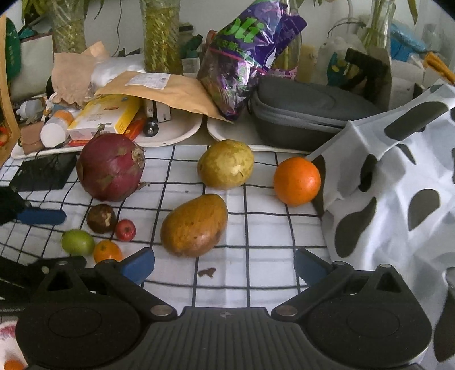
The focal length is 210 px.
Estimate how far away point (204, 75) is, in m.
0.304
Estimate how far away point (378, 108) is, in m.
0.251
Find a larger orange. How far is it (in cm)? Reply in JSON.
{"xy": [297, 178], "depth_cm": 20.1}
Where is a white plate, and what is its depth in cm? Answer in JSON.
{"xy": [185, 123], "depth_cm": 31.3}
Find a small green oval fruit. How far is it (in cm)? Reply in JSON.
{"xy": [76, 242], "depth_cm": 16.8}
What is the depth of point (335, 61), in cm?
29.9
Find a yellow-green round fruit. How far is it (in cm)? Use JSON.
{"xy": [225, 167], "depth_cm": 20.7}
